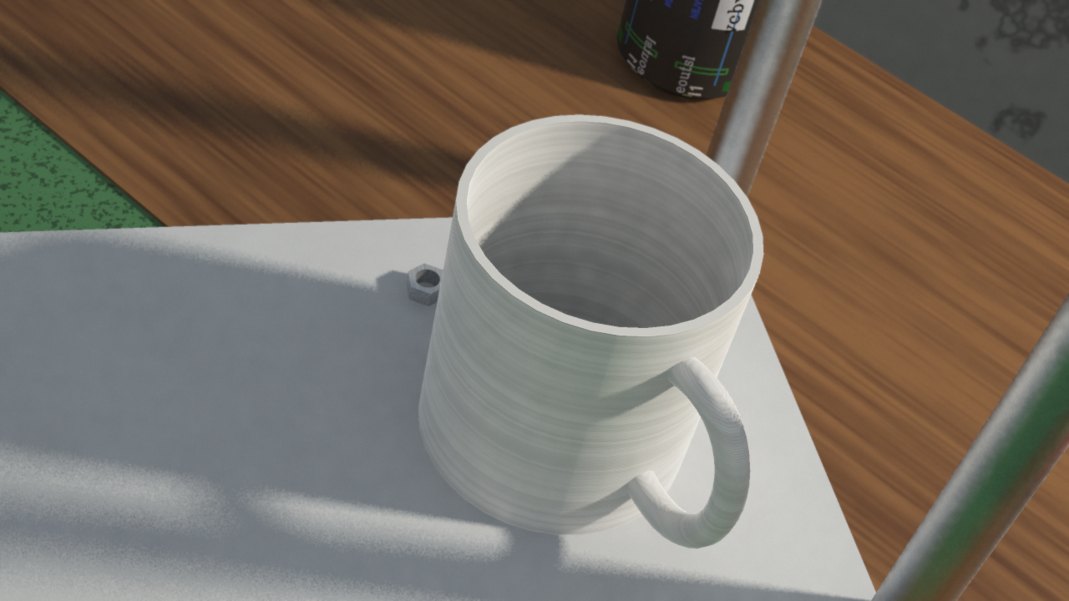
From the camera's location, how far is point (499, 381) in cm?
41.8

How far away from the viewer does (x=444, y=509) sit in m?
0.458

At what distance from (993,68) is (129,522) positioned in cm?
68.8

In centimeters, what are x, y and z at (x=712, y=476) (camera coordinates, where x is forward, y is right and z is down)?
(48.5, 5.9, 5.8)

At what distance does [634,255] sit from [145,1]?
0.876 feet

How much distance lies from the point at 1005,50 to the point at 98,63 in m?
0.586

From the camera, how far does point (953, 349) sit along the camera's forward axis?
56.4 cm

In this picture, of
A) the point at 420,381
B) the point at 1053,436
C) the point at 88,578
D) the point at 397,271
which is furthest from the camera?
the point at 397,271

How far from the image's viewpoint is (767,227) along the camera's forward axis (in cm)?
59.3

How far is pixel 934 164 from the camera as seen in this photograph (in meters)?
0.639

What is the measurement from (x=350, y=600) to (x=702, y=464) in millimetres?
128

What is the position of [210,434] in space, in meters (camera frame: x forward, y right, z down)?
(0.462, -0.102, 0.042)

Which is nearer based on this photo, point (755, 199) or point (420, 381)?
point (420, 381)

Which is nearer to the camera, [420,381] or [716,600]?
[716,600]

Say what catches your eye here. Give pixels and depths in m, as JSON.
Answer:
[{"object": "mug", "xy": [571, 385], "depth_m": 0.406}]

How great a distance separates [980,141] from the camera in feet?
2.153

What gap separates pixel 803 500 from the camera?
0.485 metres

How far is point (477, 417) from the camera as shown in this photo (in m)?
0.434
